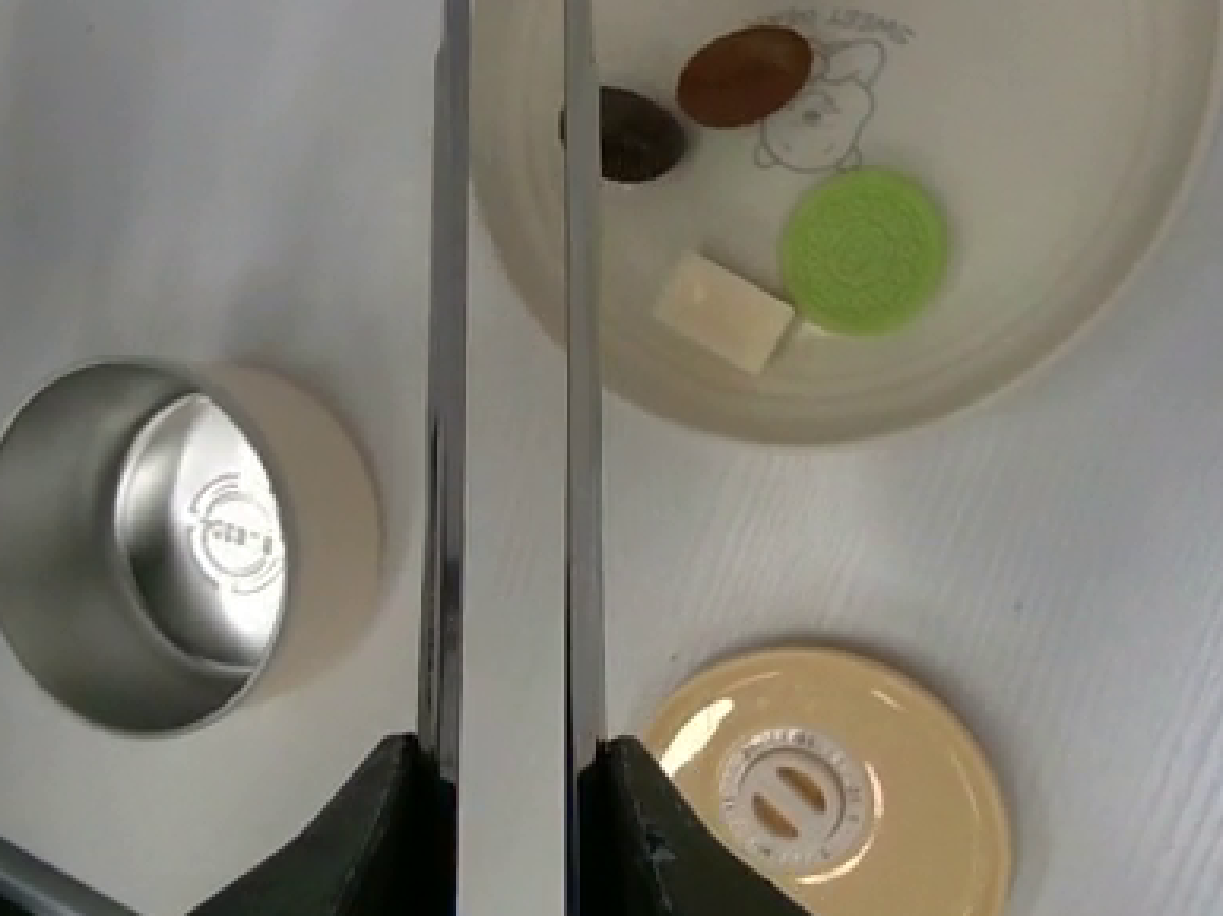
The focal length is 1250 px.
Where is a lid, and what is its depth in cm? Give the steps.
Position in the image: (819, 762)
Opposite edges: (705, 672), (1003, 908)
Apparent span = sqrt((1003 - 705)^2 + (908 - 672)^2) = 380 px
Actual span: about 10.6 cm
Depth = focal length * actual span / apparent span = 1250 * 10.6 / 380 = 34.9 cm
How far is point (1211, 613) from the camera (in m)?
0.326
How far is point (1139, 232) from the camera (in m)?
0.307
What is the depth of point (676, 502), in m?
0.373
